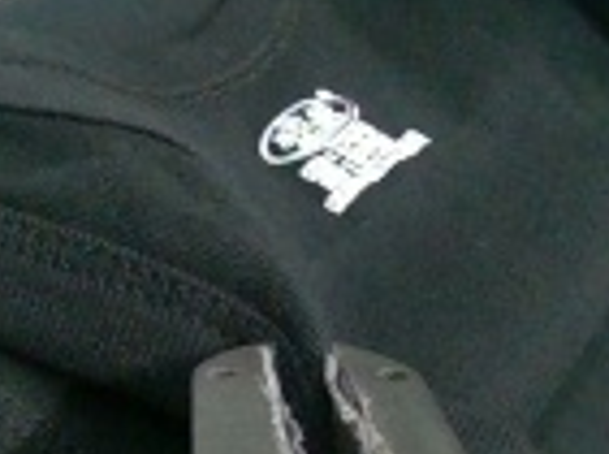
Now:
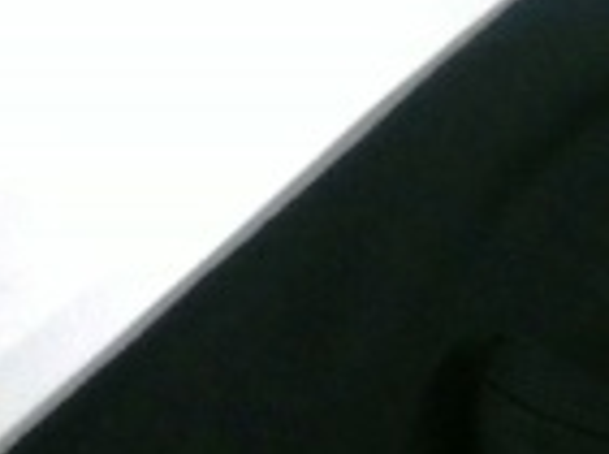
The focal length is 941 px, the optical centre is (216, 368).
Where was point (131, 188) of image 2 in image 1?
out of view
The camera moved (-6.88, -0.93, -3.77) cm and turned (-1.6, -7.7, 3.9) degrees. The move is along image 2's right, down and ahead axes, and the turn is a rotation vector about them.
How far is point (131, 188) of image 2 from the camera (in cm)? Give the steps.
In image 1: out of view, so can't triangulate
Estimated depth ≈ 20.3 cm
